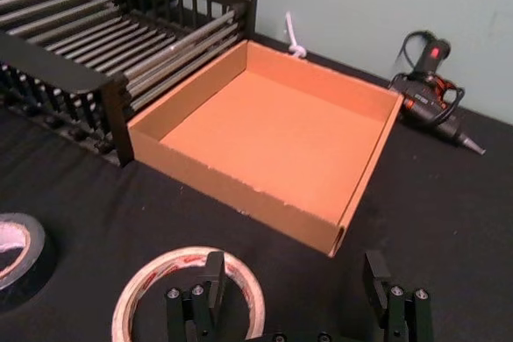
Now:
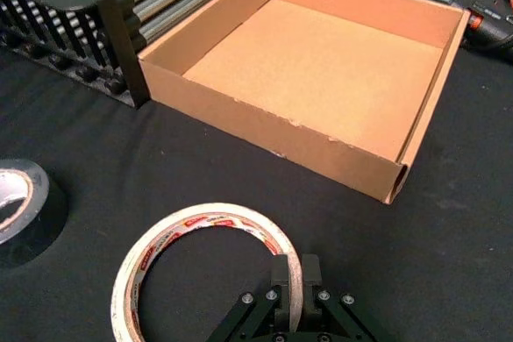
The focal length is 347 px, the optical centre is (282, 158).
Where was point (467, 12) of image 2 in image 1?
[401, 97]
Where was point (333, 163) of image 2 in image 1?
[287, 222]
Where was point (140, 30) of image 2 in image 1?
[131, 103]
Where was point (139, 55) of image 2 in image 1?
[128, 124]
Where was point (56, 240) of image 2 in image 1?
[45, 286]
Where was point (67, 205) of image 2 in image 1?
[56, 254]
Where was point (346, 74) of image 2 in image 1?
[303, 143]
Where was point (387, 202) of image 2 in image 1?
[330, 255]
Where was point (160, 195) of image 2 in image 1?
[139, 246]
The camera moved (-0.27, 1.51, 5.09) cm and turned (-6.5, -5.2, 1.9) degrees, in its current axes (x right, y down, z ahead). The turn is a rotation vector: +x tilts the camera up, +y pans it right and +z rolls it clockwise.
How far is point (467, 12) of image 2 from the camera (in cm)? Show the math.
Match in image 1: (401, 97)
Lens distortion: small
Corrected for the turn = (401, 97) rotated by (6.5, 5.2, -1.9) degrees = (439, 48)
Parallax in y = 48 - 12 = 36 px
Pixels from centre = 48 - 158 = -110 px
Depth = (focal length × move down - pixels from centre × move ahead) / parallax = (347 × 1.51 - (-110) × 5.09) / 36 = (523.97 - (-559.9)) / 36 = 1083.87 / 36 = 30.1 cm
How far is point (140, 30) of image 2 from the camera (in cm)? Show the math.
Match in image 1: (131, 103)
Lens distortion: small
Corrected for the turn = (131, 103) rotated by (6.5, 5.2, -1.9) degrees = (162, 69)
Parallax in y = 69 - 30 = 39 px
Pixels from centre = 69 - 158 = -89 px
Depth = (focal length × move down - pixels from centre × move ahead) / parallax = (347 × 1.51 - (-89) × 5.09) / 39 = (523.97 - (-453.01)) / 39 = 976.98 / 39 = 25.1 cm
